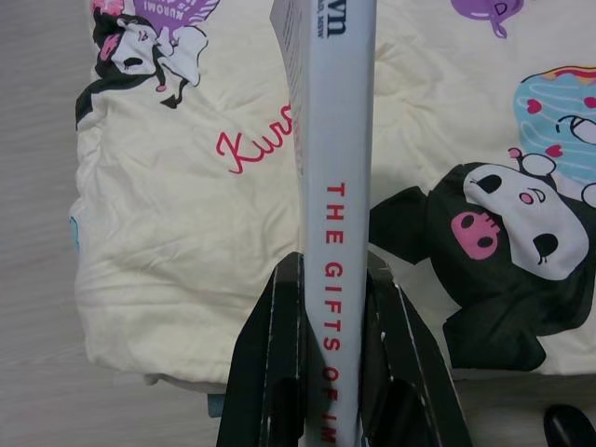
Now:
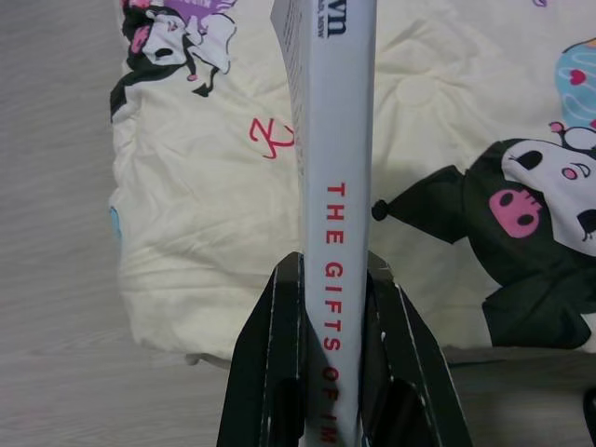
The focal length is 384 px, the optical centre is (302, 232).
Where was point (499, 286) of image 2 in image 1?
[459, 307]
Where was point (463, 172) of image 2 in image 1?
[426, 193]
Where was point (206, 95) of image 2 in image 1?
[174, 107]
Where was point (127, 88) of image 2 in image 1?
[93, 95]
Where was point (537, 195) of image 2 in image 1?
[497, 218]
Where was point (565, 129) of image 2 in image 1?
[523, 155]
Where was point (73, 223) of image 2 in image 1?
[33, 231]
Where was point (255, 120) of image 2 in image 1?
[223, 134]
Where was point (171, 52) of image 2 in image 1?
[141, 62]
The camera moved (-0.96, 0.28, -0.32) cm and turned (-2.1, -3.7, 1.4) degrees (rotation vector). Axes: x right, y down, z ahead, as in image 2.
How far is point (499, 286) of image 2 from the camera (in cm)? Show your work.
In image 1: (459, 307)
Lens distortion: small
With the camera's turn undone = (459, 307) rotated by (2.1, 3.7, -1.4) degrees = (489, 290)
Disparity in x = 489 - 499 = -10 px
Pixels from centre = 489 - 302 = 187 px
Depth = (focal length * move right - pixels from centre * move ahead) / disparity = (384 * (-0.96) - 187 * (-0.32)) / (-10) = (-368.64 - (-59.84)) / (-10) = -308.8 / (-10) = 30.9 cm
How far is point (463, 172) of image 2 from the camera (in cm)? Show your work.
In image 1: (426, 193)
Lens distortion: small
With the camera's turn undone = (426, 193) rotated by (2.1, 3.7, -1.4) degrees = (453, 174)
Disparity in x = 453 - 463 = -10 px
Pixels from centre = 453 - 302 = 151 px
Depth = (focal length * move right - pixels from centre * move ahead) / disparity = (384 * (-0.96) - 151 * (-0.32)) / (-10) = (-368.64 - (-48.32)) / (-10) = -320.32 / (-10) = 32.0 cm
